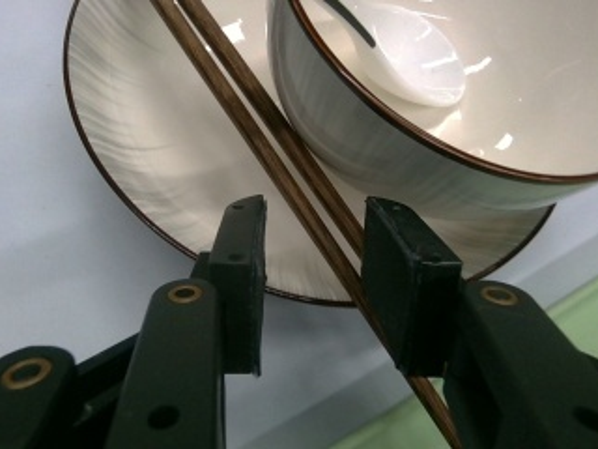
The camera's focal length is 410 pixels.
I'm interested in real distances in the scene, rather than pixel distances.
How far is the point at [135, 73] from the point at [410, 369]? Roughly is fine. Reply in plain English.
Taking depth into account, the point at [135, 73] and the point at [410, 369] are 139mm apart.
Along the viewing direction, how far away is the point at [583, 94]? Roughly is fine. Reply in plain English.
In camera coordinates, the point at [583, 94] has a depth of 134mm.
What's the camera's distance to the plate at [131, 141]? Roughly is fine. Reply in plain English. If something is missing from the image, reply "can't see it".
The plate at [131, 141] lies at roughly 138mm from the camera.
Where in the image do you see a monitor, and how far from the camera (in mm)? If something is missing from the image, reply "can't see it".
can't see it
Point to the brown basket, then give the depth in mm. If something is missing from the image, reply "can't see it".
can't see it
